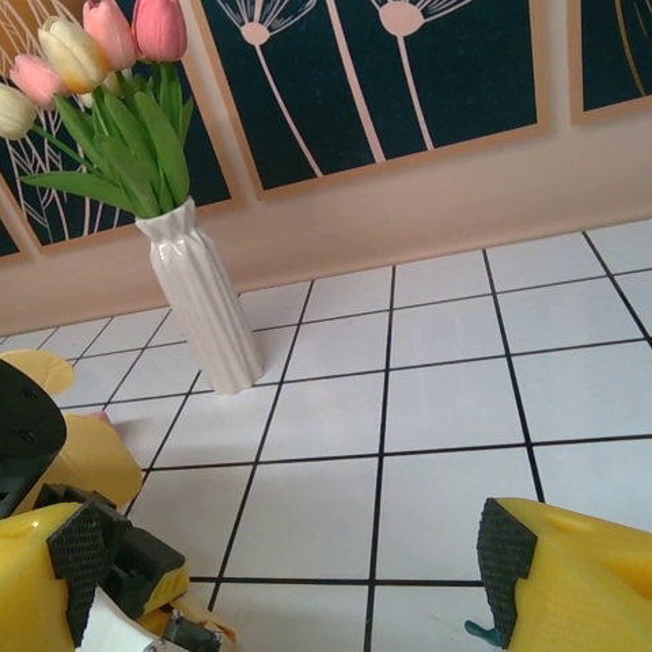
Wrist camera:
Query: What distance separates the vase from the camera? Answer in inches. Round it. Use a full sentence.
Result: The camera's distance to the vase comes out to 17 inches.
Query: Planning a pinch grasp on the vase: how wide is it? Answer in inches. Round it. Tell me briefly.
Result: The width of the vase is 2 inches.
